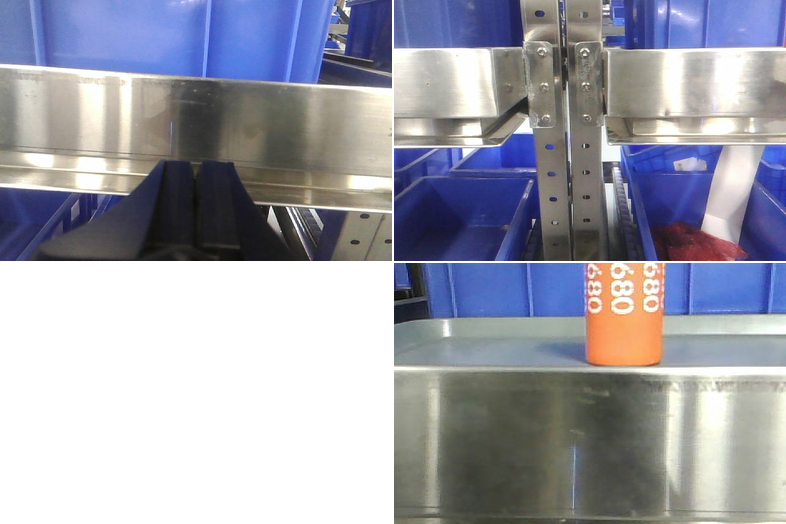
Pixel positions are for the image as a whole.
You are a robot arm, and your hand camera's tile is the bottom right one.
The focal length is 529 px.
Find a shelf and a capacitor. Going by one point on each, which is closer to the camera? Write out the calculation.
Shelf: pixel (572, 445), depth ~ 22.6 cm
Capacitor: pixel (622, 291), depth ~ 28.9 cm
Depths: 22.6 < 28.9
Answer: shelf
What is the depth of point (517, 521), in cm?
24.2
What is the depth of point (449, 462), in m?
0.233
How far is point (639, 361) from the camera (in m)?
0.308
